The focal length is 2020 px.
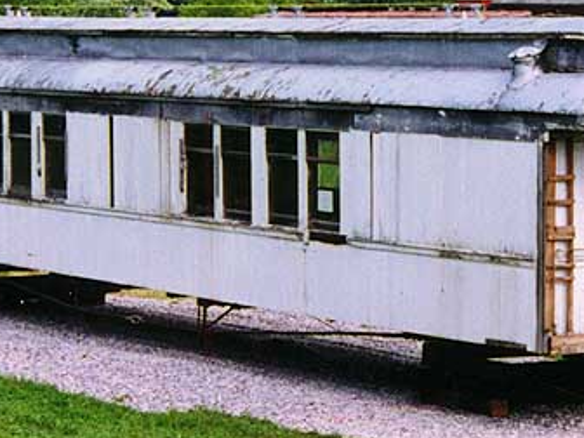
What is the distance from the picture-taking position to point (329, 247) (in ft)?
60.8

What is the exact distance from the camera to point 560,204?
53.4 ft

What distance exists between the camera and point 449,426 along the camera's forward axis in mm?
16699

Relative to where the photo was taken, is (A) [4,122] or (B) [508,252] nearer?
(B) [508,252]

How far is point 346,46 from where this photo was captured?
18.8m

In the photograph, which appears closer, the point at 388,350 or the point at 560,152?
the point at 560,152

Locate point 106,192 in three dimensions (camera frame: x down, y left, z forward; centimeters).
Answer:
(-28, 195, 2134)

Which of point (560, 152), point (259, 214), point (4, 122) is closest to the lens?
point (560, 152)

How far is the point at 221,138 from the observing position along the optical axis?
1979cm

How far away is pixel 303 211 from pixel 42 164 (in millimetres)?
4550

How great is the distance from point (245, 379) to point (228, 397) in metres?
0.95

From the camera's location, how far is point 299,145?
61.6 ft

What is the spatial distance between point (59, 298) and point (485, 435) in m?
8.92

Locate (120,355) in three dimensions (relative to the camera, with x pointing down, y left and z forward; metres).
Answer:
(1.37, 1.71, 20.29)

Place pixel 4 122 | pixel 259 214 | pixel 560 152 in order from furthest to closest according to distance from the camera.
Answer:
pixel 4 122
pixel 259 214
pixel 560 152

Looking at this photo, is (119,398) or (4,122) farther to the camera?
(4,122)

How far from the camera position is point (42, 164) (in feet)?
73.2

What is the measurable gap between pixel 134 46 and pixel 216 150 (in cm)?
222

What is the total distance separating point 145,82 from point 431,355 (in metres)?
4.75

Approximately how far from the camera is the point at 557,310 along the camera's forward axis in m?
16.3

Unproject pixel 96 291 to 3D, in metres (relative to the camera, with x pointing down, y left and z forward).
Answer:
(0.85, 2.30, 23.88)

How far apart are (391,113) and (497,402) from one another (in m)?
2.68

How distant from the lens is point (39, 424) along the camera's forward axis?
1591 cm
